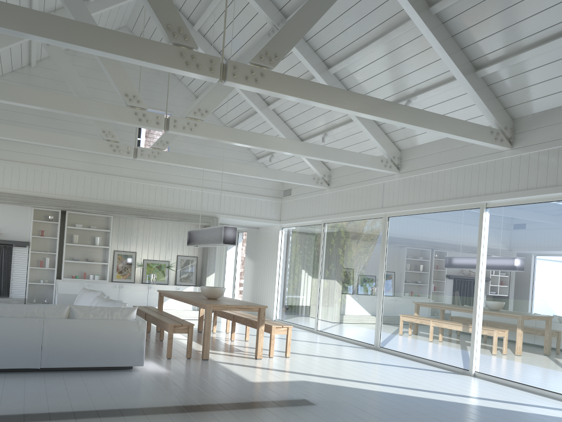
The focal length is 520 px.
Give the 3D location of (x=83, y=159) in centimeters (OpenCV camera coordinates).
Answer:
(-415, -107, 1122)

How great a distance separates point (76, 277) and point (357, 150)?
646cm

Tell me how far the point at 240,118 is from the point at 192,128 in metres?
4.55

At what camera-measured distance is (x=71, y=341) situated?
5.61 metres

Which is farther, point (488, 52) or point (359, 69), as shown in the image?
point (359, 69)

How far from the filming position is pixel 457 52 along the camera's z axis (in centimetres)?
663

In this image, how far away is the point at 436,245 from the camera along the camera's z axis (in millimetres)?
8031

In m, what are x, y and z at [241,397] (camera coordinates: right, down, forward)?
(-0.39, 1.83, 4.98)

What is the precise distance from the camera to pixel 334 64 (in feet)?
27.8

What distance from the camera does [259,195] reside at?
42.4 ft

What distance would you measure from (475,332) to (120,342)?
470cm

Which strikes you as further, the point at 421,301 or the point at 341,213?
the point at 341,213

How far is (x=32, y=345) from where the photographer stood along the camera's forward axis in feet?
17.8

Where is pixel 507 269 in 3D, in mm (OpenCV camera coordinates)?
(2991, 775, 6812)

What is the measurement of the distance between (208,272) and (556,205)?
7809 millimetres

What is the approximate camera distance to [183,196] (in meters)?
12.1

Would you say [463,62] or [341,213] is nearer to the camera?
[463,62]

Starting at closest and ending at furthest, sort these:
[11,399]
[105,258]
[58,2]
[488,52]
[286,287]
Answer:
[11,399] → [488,52] → [58,2] → [105,258] → [286,287]

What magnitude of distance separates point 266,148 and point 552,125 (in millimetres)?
3824

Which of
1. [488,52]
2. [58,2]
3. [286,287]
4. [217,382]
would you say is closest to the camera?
[217,382]

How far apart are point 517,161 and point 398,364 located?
10.7ft

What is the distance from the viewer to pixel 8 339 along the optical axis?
210 inches

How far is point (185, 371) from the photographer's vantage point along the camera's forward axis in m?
6.06
